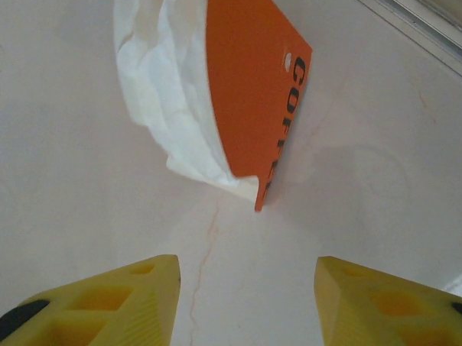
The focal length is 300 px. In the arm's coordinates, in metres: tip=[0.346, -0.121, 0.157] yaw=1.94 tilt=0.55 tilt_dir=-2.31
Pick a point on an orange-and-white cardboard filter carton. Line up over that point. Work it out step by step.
Orange-and-white cardboard filter carton: pixel (213, 63)
Going straight down, the gripper lands at: (296, 210)
Offset right in the image ≈ -0.021 m
Offset up in the image ≈ 0.075 m
Image right, in the arm's axes = (cos(yaw), sin(yaw)) = (cos(1.94), sin(1.94)) = (-0.361, 0.933)
Image up, in the arm's axes = (-sin(yaw), cos(yaw)) = (-0.933, -0.361)
Move = offset right × image right + offset up × image up = -0.021 × (-0.361, 0.933) + 0.075 × (-0.933, -0.361) = (-0.062, -0.047) m
New position = tip + move = (0.346, -0.121) + (-0.062, -0.047) = (0.284, -0.168) m
Distance to move = √((-0.062)² + (-0.047)²) = 0.078 m
Lined up before the move (within 0.02 m)? 0.078 ≥ 0.02, so no
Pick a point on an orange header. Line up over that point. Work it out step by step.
Orange header: pixel (258, 56)
Going straight down, the gripper lands at: (296, 210)
Offset right in the image ≈ -0.009 m
Offset up in the image ≈ 0.089 m
Image right, in the arm's axes = (cos(yaw), sin(yaw)) = (cos(1.94), sin(1.94)) = (-0.361, 0.933)
Image up, in the arm's axes = (-sin(yaw), cos(yaw)) = (-0.933, -0.361)
Move = offset right × image right + offset up × image up = -0.009 × (-0.361, 0.933) + 0.089 × (-0.933, -0.361) = (-0.080, -0.041) m
New position = tip + move = (0.346, -0.121) + (-0.080, -0.041) = (0.266, -0.162) m
Distance to move = √((-0.080)² + (-0.041)²) = 0.090 m
Lined up before the move (within 0.02 m)? 0.090 ≥ 0.02, so no
